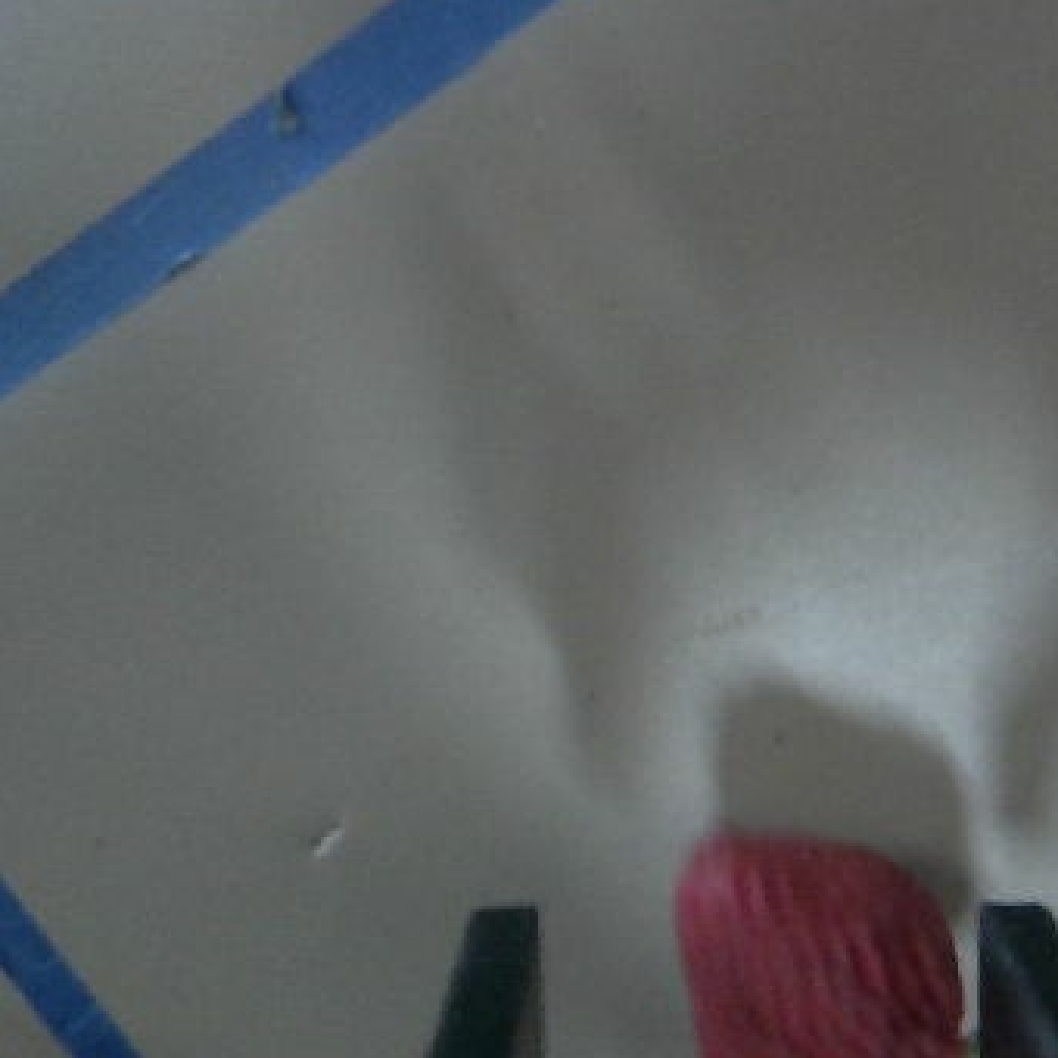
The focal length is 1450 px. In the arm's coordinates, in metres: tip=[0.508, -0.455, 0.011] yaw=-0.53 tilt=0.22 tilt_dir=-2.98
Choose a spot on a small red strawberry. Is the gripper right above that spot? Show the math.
Small red strawberry: pixel (813, 944)
Going straight down, the gripper lands at: (762, 968)
Error right in the image: about 0.006 m
Error up in the image: about 0.004 m
Image right, in the arm's axes = (cos(yaw), sin(yaw)) = (cos(-0.53), sin(-0.53)) = (0.863, -0.506)
Image up, in the arm's axes = (-sin(yaw), cos(yaw)) = (0.506, 0.863)
Move = error right * image right + error up * image up = 0.006 * (0.863, -0.506) + 0.004 * (0.506, 0.863) = (0.007, 0.000) m
Goal = tip + move = (0.508, -0.455) + (0.007, 0.000) = (0.515, -0.455) m
Length of the move = sqrt(0.007^2 + 0.000^2) = 0.007 m
Lined up (within 0.02 m)? 0.007 < 0.02, so yes
